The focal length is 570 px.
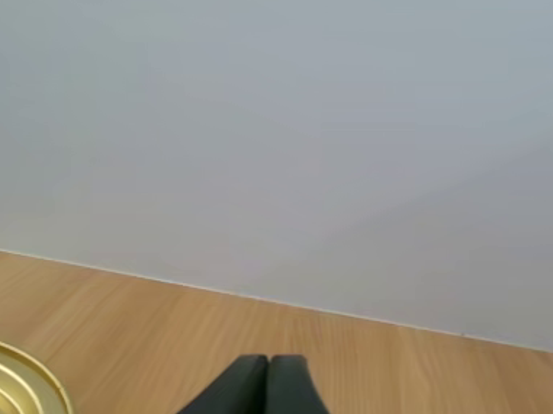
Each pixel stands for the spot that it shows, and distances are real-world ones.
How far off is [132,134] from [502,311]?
358mm

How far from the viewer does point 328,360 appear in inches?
17.24

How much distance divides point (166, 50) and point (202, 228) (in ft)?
0.499

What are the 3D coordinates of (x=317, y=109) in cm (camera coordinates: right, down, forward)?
(3.3, -7.8, 45.7)

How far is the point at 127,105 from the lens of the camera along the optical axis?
481 mm

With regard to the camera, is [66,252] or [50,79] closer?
[50,79]

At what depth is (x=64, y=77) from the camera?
1.580 feet

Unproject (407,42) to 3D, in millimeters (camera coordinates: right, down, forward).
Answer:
(100, -125, 429)

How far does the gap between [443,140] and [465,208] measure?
0.062m

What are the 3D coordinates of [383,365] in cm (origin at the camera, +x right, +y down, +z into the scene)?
(8.6, 12.7, 44.2)

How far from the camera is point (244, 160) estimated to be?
1.578 feet

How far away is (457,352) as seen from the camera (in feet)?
1.551

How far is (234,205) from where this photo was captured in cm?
49.6

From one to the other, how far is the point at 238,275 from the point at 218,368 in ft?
0.389

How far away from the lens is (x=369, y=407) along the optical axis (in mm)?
389

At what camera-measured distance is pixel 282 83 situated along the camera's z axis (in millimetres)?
454

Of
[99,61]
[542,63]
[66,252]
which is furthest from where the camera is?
[66,252]

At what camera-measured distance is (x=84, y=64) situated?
475 millimetres

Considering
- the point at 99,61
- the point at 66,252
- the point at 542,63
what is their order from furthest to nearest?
the point at 66,252 > the point at 99,61 > the point at 542,63

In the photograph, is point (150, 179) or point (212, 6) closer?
point (212, 6)

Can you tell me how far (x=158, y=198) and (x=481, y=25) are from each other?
299 mm

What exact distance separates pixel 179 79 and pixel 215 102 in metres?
0.034

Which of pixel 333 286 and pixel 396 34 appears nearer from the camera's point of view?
pixel 396 34
